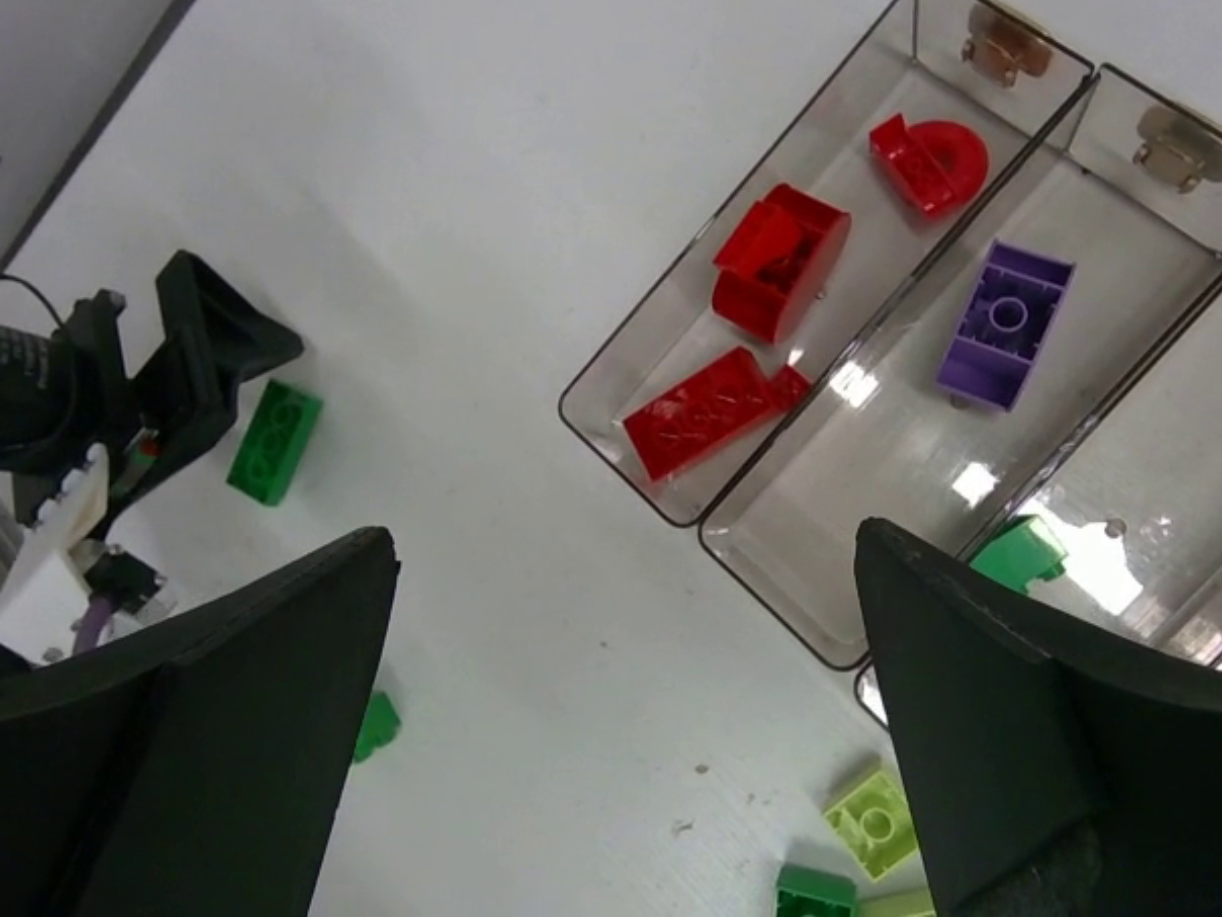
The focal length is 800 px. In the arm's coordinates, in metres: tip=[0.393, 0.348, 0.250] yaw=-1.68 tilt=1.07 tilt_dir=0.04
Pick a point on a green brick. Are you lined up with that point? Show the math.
Green brick: pixel (1026, 553)
Where the gripper would land, going straight down: (774, 562)
Error right in the image ≈ 0.099 m
Error up in the image ≈ 0.001 m
Image right, in the arm's axes = (cos(yaw), sin(yaw)) = (cos(-1.68), sin(-1.68)) = (-0.109, -0.994)
Image up, in the arm's axes = (-sin(yaw), cos(yaw)) = (0.994, -0.109)
Move = error right × image right + error up × image up = 0.099 × (-0.109, -0.994) + 0.001 × (0.994, -0.109) = (-0.010, -0.099) m
New position = tip + move = (0.393, 0.348) + (-0.010, -0.099) = (0.383, 0.249) m
Length of the move = √((-0.010)² + (-0.099)²) = 0.100 m
Lined up (within 0.02 m)? 0.100 ≥ 0.02, so no
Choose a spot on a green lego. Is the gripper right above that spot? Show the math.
Green lego: pixel (286, 415)
Where the gripper would land, going straight down: (774, 562)
Error right in the image ≈ -0.259 m
Error up in the image ≈ 0.081 m
Image right, in the arm's axes = (cos(yaw), sin(yaw)) = (cos(-1.68), sin(-1.68)) = (-0.109, -0.994)
Image up, in the arm's axes = (-sin(yaw), cos(yaw)) = (0.994, -0.109)
Move = error right × image right + error up × image up = -0.259 × (-0.109, -0.994) + 0.081 × (0.994, -0.109) = (0.109, 0.249) m
New position = tip + move = (0.393, 0.348) + (0.109, 0.249) = (0.502, 0.597) m
Length of the move = √(0.109² + 0.249²) = 0.272 m
Lined up (within 0.02 m)? 0.272 ≥ 0.02, so no
